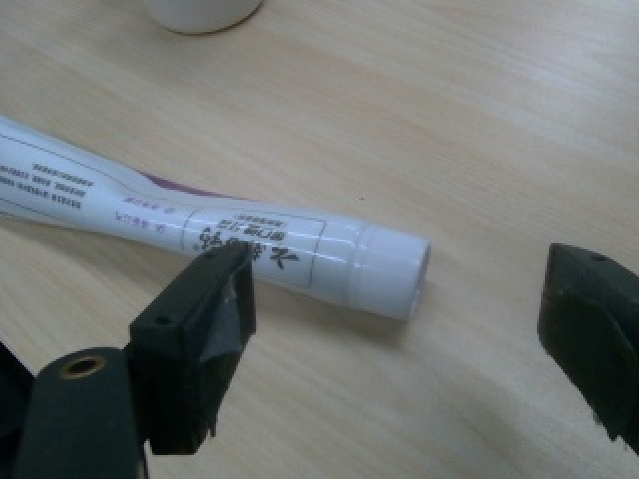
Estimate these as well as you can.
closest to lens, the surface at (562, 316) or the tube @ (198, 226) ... surface at (562, 316)
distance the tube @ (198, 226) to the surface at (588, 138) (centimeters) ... 16.0
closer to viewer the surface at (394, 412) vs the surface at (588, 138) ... surface at (394, 412)
